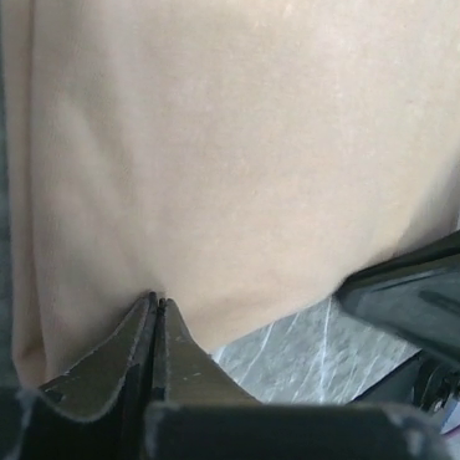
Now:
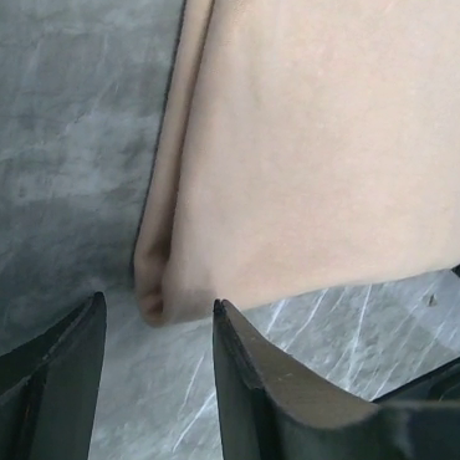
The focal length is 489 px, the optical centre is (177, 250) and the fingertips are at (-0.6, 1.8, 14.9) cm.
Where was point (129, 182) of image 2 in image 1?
out of view
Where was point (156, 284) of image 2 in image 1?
[41, 379]
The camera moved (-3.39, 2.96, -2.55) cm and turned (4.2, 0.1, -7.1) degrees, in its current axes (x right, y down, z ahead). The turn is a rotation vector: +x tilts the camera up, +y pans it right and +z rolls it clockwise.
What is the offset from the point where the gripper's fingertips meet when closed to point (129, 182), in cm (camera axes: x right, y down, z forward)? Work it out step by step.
Match in image 1: out of view, so can't triangulate
Depth by eye ≈ 14.2 cm
Right of the camera = (x - centre x) × depth / focal length = (129 - 177) × 14.2 / 489 = -1.4 cm
Down from the camera = (y - centre y) × depth / focal length = (182 - 250) × 14.2 / 489 = -2.0 cm
From the fingertips = (right, down, depth) - fingertips = (-1.4, -2.0, 14.2) - (-0.6, 1.8, 14.9) = (-0.8, -3.8, -0.7) cm
If I closed now, would that point be between the fingertips? no
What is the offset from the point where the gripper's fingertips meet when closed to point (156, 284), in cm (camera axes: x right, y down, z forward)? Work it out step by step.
Match in image 1: (41, 379)
Lens distortion: small
With the camera's turn undone = (41, 379) rotated by (-4.2, -0.1, 7.1) degrees = (20, 400)
Shift in x = 20 - 156 = -136 px
Pixels from centre = 20 - 177 = -157 px
Depth = (focal length × move right - pixels from centre × move ahead) / shift = (489 × (-3.39) - (-157) × (-2.55)) / (-136) = (-1657.71 - 400.35) / (-136) = -2058.06 / (-136) = 15.1 cm
Right of the camera = (x - centre x) × depth / focal length = (156 - 177) × 15.1 / 489 = -0.6 cm
Down from the camera = (y - centre y) × depth / focal length = (284 - 250) × 15.1 / 489 = 1.0 cm
From the fingertips = (right, down, depth) - fingertips = (-0.6, 1.0, 15.1) - (-0.6, 1.8, 14.9) = (0.0, -0.8, 0.2) cm
If I closed now, would that point be between the fingertips? maybe
